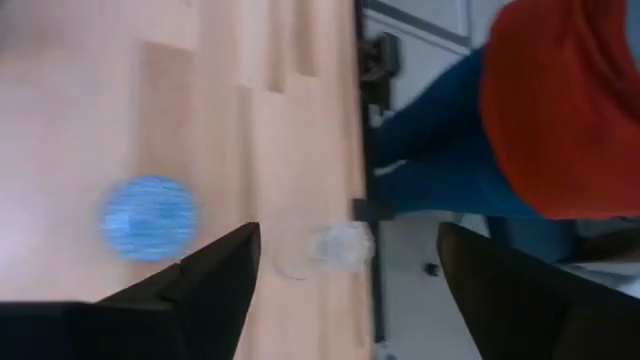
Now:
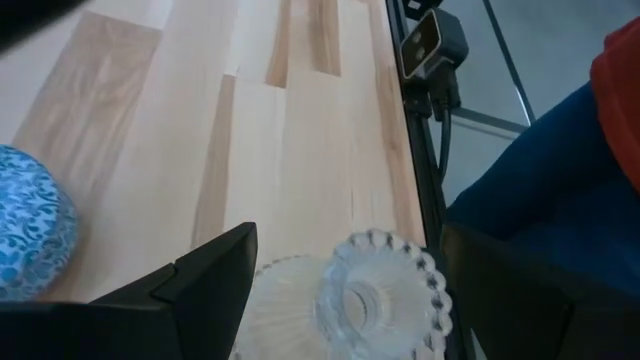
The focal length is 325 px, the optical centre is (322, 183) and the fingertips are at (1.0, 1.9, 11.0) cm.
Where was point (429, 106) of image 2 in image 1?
[376, 102]
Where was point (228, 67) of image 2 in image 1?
[241, 78]
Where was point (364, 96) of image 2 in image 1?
[334, 93]
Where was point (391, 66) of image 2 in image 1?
[353, 63]
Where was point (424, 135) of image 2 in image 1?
[370, 123]
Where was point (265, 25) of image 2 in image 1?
[262, 31]
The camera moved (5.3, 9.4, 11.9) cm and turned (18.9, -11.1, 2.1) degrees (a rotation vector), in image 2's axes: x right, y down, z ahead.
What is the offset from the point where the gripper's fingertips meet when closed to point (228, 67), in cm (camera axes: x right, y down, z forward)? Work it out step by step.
Same point in image 1: (241, 78)
Lens distortion: small
Without the rotation = (241, 78) rotated by (-18.9, 11.1, -2.1) degrees = (307, 192)
Disparity in y = 192 - 67 = 125 px
Pixels from centre = 192 - 183 = 9 px
Depth = (focal length * move down - pixels from centre * move ahead) / disparity = (325 * 9.4 - 9 * 11.9) / 125 = (3055 - 107.1) / 125 = 2947.9 / 125 = 23.6 cm
Right of the camera = (x - centre x) * depth / focal length = (228 - 322) * 23.6 / 325 = -6.8 cm
Down from the camera = (y - centre y) * depth / focal length = (67 - 183) * 23.6 / 325 = -8.4 cm
Offset = (right, down, depth) - fingertips = (-6.8, -8.4, 23.6) - (1.0, 1.9, 11.0) = (-7.8, -10.3, 12.6) cm
Between the fingers? no
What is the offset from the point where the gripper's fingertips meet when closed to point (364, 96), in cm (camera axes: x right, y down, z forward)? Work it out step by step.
Same point in image 1: (334, 93)
Lens distortion: small
Without the rotation = (334, 93) rotated by (-18.9, 11.1, -2.1) degrees = (396, 200)
Disparity in y = 200 - 96 = 104 px
Pixels from centre = 200 - 183 = 17 px
Depth = (focal length * move down - pixels from centre * move ahead) / disparity = (325 * 9.4 - 17 * 11.9) / 104 = (3055 - 202.3) / 104 = 2852.7 / 104 = 27.4 cm
Right of the camera = (x - centre x) * depth / focal length = (364 - 322) * 27.4 / 325 = 3.5 cm
Down from the camera = (y - centre y) * depth / focal length = (96 - 183) * 27.4 / 325 = -7.3 cm
Offset = (right, down, depth) - fingertips = (3.5, -7.3, 27.4) - (1.0, 1.9, 11.0) = (2.5, -9.2, 16.4) cm
Between the fingers? no
